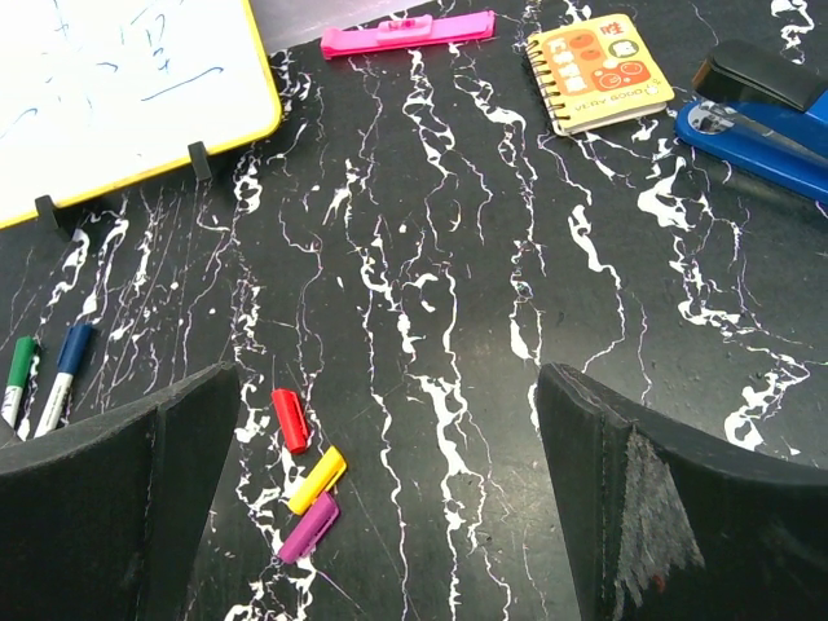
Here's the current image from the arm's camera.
With the gripper at the image centre, which of its sides is more likely to bump the red cap at (286, 400), right or left?
left
Coming at the green-capped pen at (23, 349) from the side opposite the gripper: is that from the left or right in the image?
left
Going sideways from the left border of the picture to the purple cap at (320, 516), would the path cross the blue-capped pen at (79, 335)'s horizontal position?
yes
Which direction, right or left from the camera's perspective, does the blue-capped pen at (79, 335) travel if someone pushes it directly toward the red cap at (286, 400)?
right
Would the green-capped pen at (23, 349) get closer to the centre if the camera's view shifted right?
no
